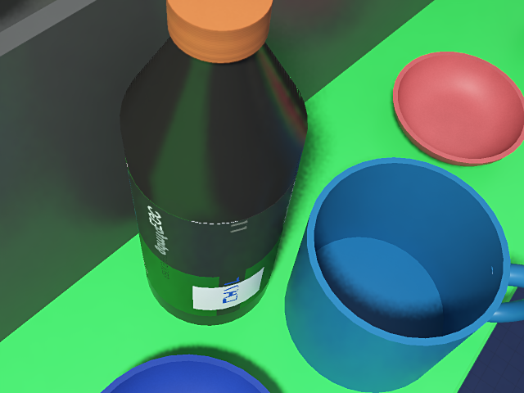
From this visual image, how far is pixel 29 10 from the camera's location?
42.3cm

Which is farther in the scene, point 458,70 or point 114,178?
point 458,70

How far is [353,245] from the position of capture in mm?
360

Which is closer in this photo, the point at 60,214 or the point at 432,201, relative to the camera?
the point at 60,214

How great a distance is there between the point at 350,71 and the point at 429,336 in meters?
0.18

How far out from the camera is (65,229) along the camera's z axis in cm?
29.4

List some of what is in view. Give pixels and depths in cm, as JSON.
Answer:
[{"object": "bottle", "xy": [212, 158], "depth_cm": 20.9}]

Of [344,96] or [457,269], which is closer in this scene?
[457,269]

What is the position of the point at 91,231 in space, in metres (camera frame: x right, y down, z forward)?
(-0.082, 0.017, 0.314)

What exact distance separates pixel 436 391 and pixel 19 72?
0.25 meters

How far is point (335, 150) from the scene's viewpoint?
0.39 m

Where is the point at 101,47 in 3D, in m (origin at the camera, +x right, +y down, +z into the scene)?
(-0.056, -0.051, 0.227)

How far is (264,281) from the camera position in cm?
32.0

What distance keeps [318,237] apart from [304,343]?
0.179 ft

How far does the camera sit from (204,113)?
201 millimetres

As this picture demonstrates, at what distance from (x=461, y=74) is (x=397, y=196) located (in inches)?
5.37

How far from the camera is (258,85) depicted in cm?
20.2

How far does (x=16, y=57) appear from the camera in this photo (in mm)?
200
